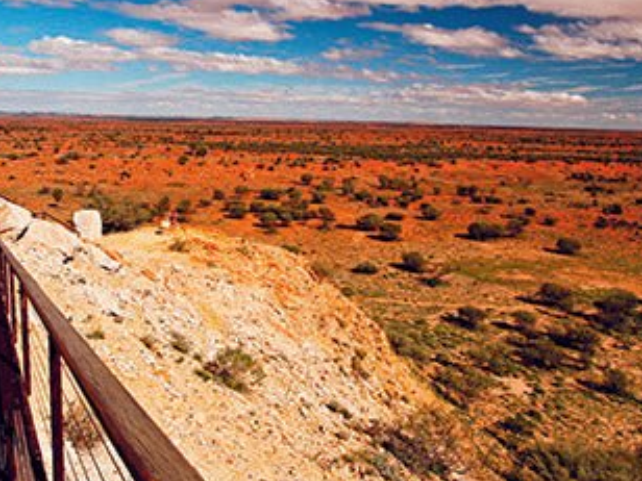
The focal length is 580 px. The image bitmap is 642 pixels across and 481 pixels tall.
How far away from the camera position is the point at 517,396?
1424 centimetres

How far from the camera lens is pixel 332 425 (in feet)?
35.5

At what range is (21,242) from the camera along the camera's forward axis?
42.1 ft

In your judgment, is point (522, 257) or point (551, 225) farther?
point (551, 225)

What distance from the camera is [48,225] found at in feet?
47.3

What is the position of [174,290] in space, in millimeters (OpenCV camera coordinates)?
(-3674, 1205, 14470)

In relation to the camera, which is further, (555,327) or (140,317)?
(555,327)

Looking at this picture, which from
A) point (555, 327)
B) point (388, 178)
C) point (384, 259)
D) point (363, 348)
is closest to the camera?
point (363, 348)

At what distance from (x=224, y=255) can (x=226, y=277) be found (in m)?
1.35

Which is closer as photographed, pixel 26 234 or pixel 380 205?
pixel 26 234

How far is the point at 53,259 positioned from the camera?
12451mm

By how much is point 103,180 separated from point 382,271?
92.0ft

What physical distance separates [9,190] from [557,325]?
1291 inches

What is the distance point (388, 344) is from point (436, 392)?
2.43 metres

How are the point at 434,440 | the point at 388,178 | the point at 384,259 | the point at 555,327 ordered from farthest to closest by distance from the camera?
the point at 388,178 > the point at 384,259 > the point at 555,327 > the point at 434,440

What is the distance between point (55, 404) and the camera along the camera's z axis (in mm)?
2929

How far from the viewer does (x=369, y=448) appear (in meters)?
10.3

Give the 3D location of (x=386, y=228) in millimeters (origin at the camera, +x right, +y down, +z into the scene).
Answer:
(3551, -782, 32198)

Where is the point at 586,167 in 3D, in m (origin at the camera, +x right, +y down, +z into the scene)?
(32.74, -9.26, 73.04)

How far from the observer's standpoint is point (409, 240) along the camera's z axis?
30914 mm

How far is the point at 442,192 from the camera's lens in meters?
48.5

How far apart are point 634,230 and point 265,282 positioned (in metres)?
27.7

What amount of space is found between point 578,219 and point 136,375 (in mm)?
35427
